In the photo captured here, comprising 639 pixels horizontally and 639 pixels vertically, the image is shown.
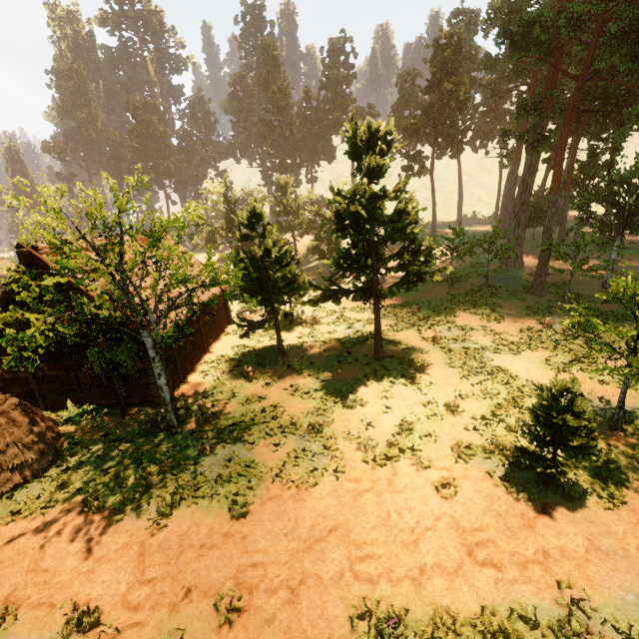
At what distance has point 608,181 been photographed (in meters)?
23.3

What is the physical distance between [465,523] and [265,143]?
66.4 meters

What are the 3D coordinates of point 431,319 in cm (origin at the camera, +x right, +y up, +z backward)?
(771, 3, -2192)

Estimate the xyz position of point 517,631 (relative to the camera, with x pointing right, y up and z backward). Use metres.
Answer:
(3.98, -6.26, -6.41)

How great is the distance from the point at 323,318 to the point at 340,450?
15973 millimetres

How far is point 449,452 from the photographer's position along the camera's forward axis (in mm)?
11180

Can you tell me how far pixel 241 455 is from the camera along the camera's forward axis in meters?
12.3

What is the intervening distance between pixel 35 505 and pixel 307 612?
9.95 metres

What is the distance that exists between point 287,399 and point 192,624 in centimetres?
862

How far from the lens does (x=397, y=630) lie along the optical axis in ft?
22.0

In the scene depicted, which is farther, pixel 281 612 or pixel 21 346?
pixel 21 346

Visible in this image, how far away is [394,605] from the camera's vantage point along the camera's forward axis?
24.1ft

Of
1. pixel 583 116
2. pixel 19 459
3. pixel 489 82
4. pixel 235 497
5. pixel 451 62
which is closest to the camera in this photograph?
pixel 235 497

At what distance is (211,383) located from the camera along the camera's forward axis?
17.4 metres

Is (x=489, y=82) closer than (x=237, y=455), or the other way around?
(x=237, y=455)

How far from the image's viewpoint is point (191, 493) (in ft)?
35.4

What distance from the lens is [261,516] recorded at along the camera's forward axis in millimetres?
9781

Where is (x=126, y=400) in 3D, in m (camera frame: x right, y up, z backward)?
(-9.59, -4.04, -15.86)

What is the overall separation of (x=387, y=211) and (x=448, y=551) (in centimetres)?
6825

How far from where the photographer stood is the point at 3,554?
31.1 ft

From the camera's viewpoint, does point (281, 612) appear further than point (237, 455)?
No

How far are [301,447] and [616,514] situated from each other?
9542mm

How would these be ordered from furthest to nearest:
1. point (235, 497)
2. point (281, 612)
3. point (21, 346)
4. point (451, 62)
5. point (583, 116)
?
point (451, 62) → point (583, 116) → point (21, 346) → point (235, 497) → point (281, 612)
